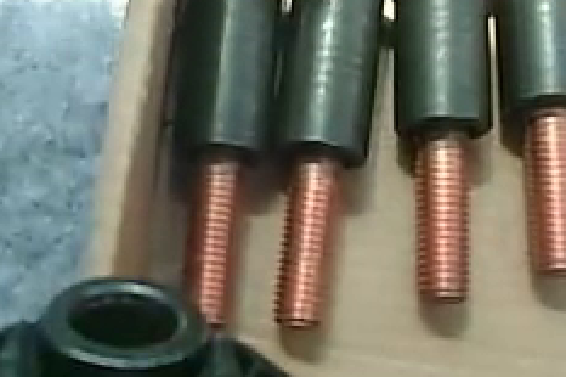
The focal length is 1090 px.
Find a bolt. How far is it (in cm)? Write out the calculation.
Location: (338, 1)
Opposite edges: (278, 123), (370, 133)
Size in pixels = √((370 - 278)² + (133 - 123)²) = 93 px
Physical size ≈ 1.7 cm
Distance from the camera = focal length × physical size / size in pixels = 1090 × 1.7 / 93 = 19.9 cm
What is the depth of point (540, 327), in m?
0.202
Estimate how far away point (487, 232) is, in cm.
20.7
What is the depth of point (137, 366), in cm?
12.1
